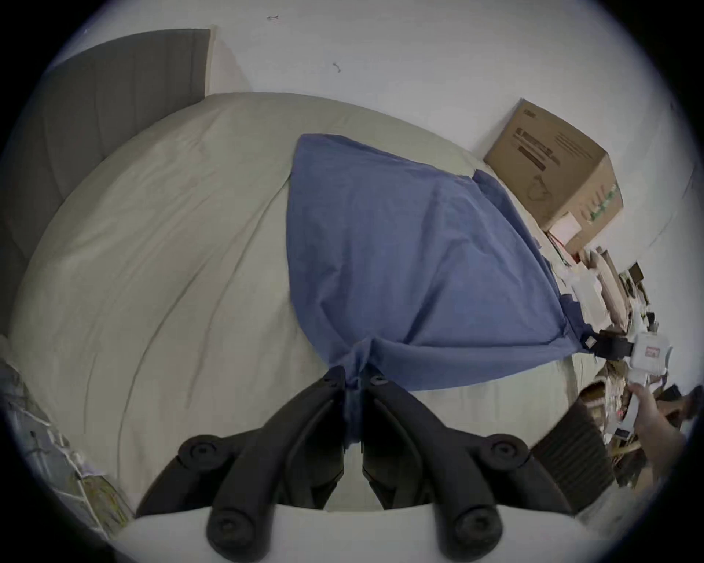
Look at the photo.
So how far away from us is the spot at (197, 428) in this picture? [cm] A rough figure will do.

9 centimeters

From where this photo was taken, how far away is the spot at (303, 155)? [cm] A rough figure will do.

29 centimeters

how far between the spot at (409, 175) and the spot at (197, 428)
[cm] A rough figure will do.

42 centimeters

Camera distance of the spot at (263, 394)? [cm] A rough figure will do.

12 centimeters

